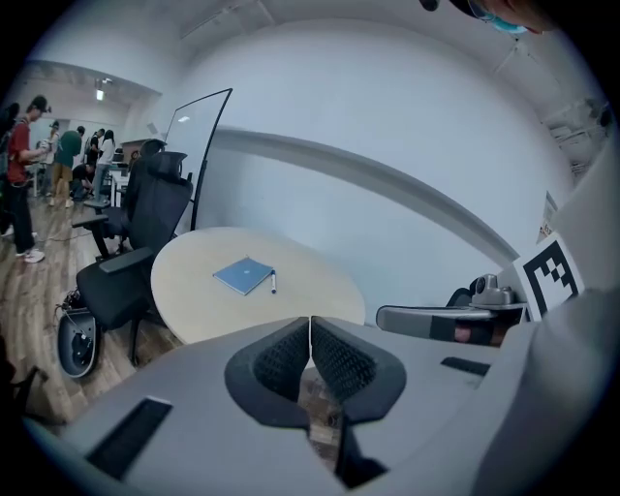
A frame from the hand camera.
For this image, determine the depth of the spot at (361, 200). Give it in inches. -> 39.5 in
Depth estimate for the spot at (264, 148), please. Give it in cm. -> 114.4 cm
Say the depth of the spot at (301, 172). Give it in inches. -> 43.2 in
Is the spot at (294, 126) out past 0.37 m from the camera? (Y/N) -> Y
